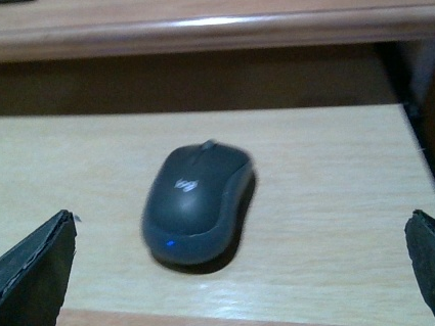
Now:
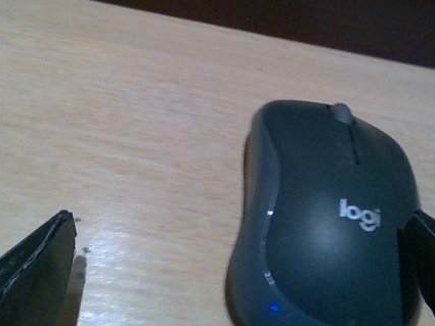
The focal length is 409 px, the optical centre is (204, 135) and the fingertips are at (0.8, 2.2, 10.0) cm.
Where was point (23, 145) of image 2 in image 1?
[61, 192]
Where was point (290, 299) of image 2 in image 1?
[155, 226]
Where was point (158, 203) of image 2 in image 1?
[122, 208]
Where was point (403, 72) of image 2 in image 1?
[292, 114]
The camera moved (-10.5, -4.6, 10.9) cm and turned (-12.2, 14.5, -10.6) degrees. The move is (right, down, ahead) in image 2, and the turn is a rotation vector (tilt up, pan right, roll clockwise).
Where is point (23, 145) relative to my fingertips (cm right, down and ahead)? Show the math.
In image 1: (61, 192)
Lens distortion: small
Without the rotation = (61, 192) rotated by (12.2, -14.5, 10.6) degrees = (-70, 65)
Parallax in x = -70 - 23 = -93 px
Pixels from centre = -70 - 204 = -274 px
Depth = (focal length * move right - pixels from centre * move ahead) / parallax = (409 * (-10.5) - (-274) * 10.9) / (-93) = (-4294.5 - (-2986.6)) / (-93) = -1307.9 / (-93) = 14.1 cm
Right of the camera = (x - centre x) * depth / focal length = (23 - 204) * 14.1 / 409 = -6.2 cm
Down from the camera = (y - centre y) * depth / focal length = (145 - 135) * 14.1 / 409 = 0.3 cm
From the fingertips = (right, down, depth) - fingertips = (-6.2, 0.3, 14.1) - (0.8, 2.2, 10.0) = (-7.0, -1.9, 4.1) cm
Would the fingertips close on that exact spot? no
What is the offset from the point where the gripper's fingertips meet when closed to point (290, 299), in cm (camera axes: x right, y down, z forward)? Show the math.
In image 1: (155, 226)
Lens distortion: small
Without the rotation = (155, 226) rotated by (12.2, -14.5, 10.6) degrees = (38, 120)
Parallax in x = 38 - 290 = -252 px
Pixels from centre = 38 - 204 = -166 px
Depth = (focal length * move right - pixels from centre * move ahead) / parallax = (409 * (-10.5) - (-166) * 10.9) / (-252) = (-4294.5 - (-1809.4)) / (-252) = -2485.1 / (-252) = 9.9 cm
Right of the camera = (x - centre x) * depth / focal length = (290 - 204) * 9.9 / 409 = 2.1 cm
Down from the camera = (y - centre y) * depth / focal length = (299 - 135) * 9.9 / 409 = 4.0 cm
From the fingertips = (right, down, depth) - fingertips = (2.1, 4.0, 9.9) - (0.8, 2.2, 10.0) = (1.3, 1.8, -0.1) cm
Would the fingertips close on that exact spot? maybe
